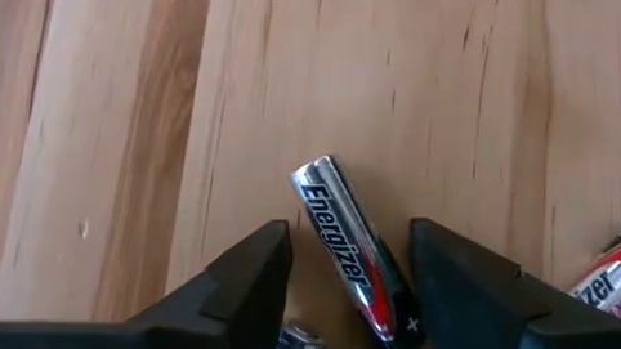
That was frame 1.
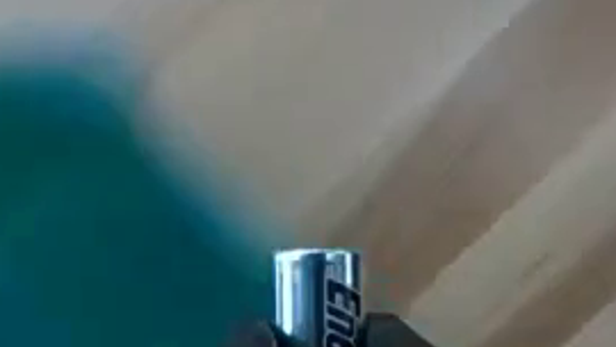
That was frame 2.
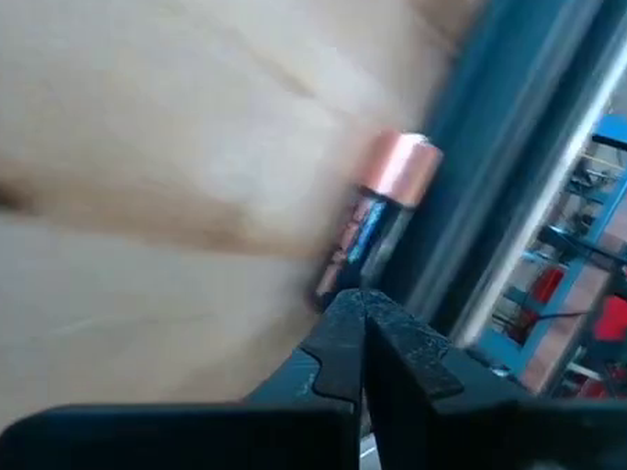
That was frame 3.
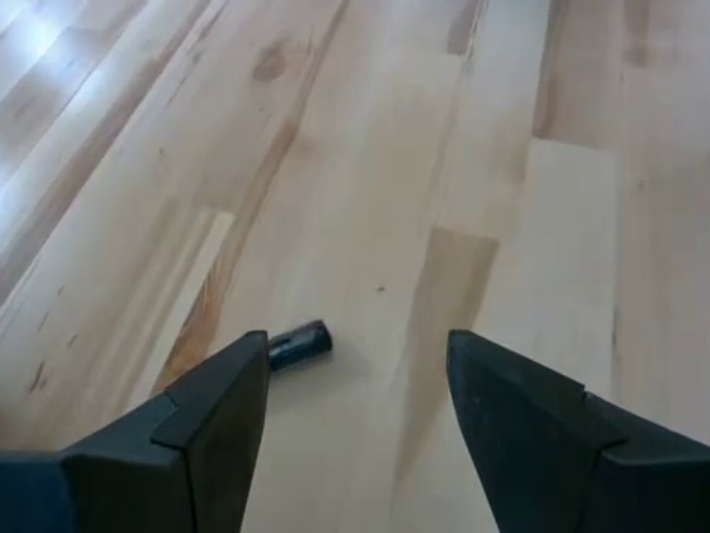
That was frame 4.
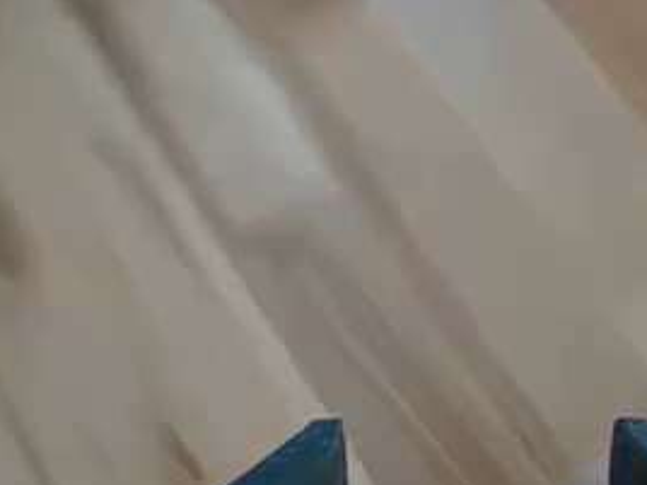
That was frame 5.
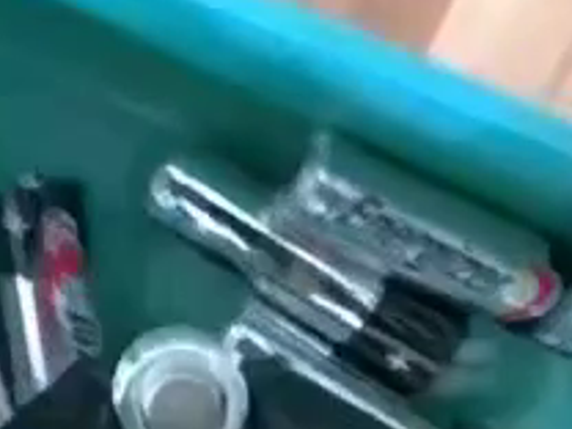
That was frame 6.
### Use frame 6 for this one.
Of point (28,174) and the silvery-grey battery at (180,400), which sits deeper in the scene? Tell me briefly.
Probably point (28,174).

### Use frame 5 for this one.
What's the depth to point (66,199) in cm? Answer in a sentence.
It's 29 centimetres away.

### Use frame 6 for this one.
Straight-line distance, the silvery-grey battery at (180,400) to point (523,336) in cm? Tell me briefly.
7 centimetres or so.

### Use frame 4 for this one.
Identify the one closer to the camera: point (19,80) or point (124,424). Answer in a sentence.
Point (124,424) is closer to the camera.

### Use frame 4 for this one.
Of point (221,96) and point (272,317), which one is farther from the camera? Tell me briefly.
Point (221,96), I'd say.

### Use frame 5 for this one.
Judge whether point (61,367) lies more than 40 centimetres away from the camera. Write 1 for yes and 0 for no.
0

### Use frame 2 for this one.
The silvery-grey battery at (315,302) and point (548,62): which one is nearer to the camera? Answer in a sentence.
The silvery-grey battery at (315,302) is nearer the lens.

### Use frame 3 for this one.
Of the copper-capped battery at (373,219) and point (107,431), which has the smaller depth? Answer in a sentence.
The closer one is point (107,431).

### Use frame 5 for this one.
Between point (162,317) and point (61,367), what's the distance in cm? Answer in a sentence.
It comes to 4 centimetres.

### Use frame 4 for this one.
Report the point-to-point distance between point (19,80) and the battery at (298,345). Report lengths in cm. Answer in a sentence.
I get 25 centimetres.

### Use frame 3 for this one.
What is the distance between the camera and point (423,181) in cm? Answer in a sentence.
It's about 13 centimetres away.

